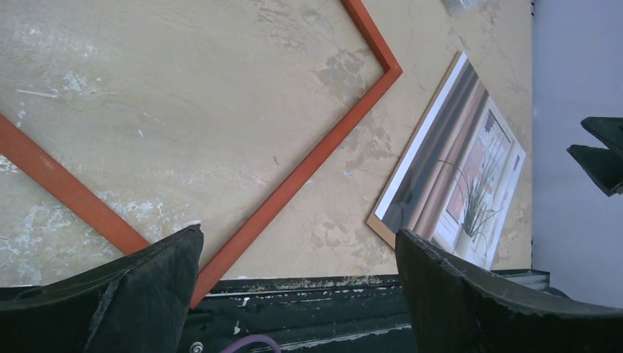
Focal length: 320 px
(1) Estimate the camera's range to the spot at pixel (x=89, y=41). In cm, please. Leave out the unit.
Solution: 28.8
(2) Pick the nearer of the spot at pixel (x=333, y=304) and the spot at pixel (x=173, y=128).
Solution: spot at pixel (x=173, y=128)
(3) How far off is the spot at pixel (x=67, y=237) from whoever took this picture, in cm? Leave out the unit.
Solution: 27.2
